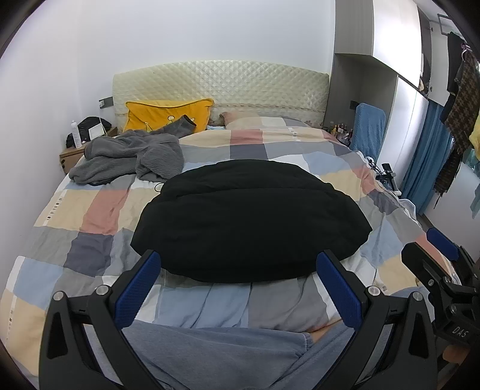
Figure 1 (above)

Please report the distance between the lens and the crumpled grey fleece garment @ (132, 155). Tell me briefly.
About 71.7 cm from the camera.

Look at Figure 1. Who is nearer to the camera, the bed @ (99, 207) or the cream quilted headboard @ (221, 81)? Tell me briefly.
The bed, it seems.

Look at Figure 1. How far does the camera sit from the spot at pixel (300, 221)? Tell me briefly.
It's about 35.1 cm away.

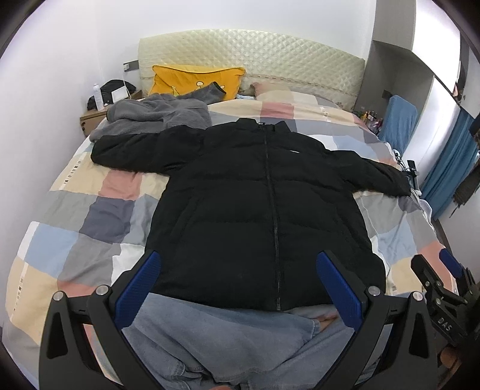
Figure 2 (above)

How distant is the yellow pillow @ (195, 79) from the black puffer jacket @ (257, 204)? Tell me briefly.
roughly 102.8 cm

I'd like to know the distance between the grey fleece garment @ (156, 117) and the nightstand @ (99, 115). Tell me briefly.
I'd say 74.4 cm.

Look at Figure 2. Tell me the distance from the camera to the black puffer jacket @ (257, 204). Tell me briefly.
Approximately 42.3 cm.

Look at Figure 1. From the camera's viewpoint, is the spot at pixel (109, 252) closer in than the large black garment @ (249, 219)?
no

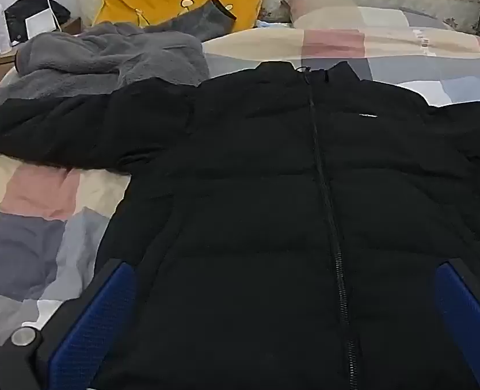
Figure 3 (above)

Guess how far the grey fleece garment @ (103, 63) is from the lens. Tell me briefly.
Maybe 77.4 cm.

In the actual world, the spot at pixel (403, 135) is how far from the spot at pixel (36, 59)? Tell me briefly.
Around 91.6 cm, point to point.

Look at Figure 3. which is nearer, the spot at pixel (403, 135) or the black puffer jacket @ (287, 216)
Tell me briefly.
It's the black puffer jacket @ (287, 216).

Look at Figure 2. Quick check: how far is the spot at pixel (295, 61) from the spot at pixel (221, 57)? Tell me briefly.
About 51.4 cm.

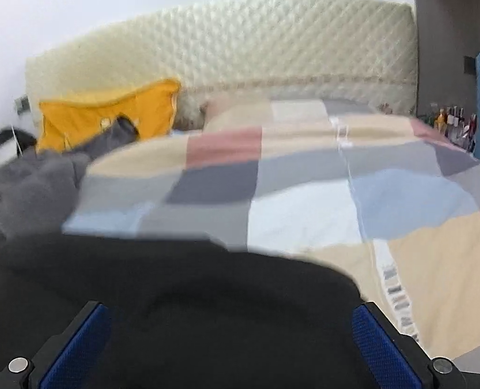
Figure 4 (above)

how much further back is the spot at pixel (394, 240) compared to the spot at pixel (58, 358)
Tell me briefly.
Roughly 31.7 cm farther from the camera.

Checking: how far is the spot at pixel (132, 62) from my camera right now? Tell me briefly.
The depth is 100.2 cm.

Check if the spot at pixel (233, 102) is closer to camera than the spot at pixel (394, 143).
no

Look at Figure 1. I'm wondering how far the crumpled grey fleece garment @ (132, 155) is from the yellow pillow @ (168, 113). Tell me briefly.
About 52.3 cm apart.

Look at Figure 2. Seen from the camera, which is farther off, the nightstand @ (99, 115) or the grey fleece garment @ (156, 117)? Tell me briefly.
The nightstand.

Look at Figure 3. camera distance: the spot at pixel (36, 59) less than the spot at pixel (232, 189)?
no

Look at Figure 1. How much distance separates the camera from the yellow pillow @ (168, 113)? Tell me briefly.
Close to 108.4 cm.

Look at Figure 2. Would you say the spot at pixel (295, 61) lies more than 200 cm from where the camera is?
no

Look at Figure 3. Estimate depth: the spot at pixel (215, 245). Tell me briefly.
Close to 38.4 cm.

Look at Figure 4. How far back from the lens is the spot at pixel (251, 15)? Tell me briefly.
92.3 cm, roughly.

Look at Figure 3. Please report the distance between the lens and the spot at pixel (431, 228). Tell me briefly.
The depth is 37.5 cm.

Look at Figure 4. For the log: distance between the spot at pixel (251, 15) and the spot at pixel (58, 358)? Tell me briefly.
They're about 112.2 cm apart.

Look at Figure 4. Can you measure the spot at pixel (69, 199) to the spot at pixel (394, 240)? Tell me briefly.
That's roughly 63.5 cm.

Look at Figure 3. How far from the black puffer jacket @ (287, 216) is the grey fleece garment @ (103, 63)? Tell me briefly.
Best guess: 62.8 cm.

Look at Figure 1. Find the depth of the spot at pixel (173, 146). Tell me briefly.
Around 77.4 cm.

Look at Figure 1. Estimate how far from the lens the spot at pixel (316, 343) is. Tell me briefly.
Roughly 25.6 cm.

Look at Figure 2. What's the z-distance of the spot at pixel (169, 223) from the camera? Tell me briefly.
The camera is 37.6 cm from the spot at pixel (169, 223).

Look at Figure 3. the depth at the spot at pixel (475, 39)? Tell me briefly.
Close to 92.8 cm.

